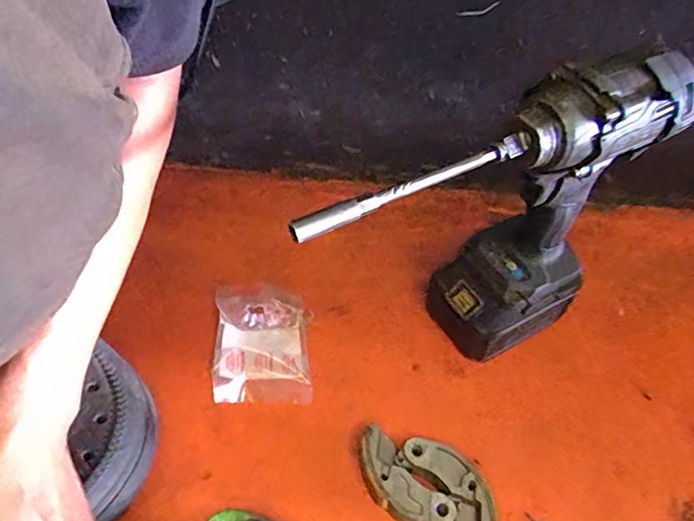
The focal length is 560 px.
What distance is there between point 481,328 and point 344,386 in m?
0.126

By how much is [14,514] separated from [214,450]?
169 mm

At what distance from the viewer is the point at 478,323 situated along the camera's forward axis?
468mm

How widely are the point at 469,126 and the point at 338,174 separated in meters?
0.151

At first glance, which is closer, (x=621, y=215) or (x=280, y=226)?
(x=280, y=226)

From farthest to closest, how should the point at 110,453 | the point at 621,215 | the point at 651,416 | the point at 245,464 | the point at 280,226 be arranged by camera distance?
the point at 621,215 > the point at 280,226 > the point at 651,416 > the point at 245,464 > the point at 110,453

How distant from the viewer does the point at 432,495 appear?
397mm

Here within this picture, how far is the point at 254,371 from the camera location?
46.2 centimetres

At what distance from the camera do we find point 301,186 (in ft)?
2.020

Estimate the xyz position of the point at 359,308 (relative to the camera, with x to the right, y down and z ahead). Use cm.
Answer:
(1.2, 4.5, 51.7)

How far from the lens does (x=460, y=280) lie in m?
0.471

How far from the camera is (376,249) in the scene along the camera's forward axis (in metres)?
0.571

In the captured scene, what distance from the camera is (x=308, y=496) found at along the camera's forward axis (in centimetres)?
40.8

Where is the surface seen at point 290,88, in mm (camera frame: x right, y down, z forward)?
(-55, -167, 540)

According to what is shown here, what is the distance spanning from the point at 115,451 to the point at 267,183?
0.322 m

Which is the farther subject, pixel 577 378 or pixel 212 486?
pixel 577 378

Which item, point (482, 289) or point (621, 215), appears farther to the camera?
point (621, 215)

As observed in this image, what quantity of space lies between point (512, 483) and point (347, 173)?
35.0 cm

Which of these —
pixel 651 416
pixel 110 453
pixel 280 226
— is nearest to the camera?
pixel 110 453

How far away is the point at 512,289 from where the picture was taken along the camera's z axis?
445 mm

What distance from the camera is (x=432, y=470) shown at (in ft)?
1.351

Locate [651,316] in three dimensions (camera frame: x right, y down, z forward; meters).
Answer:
(0.292, 0.053, 0.536)
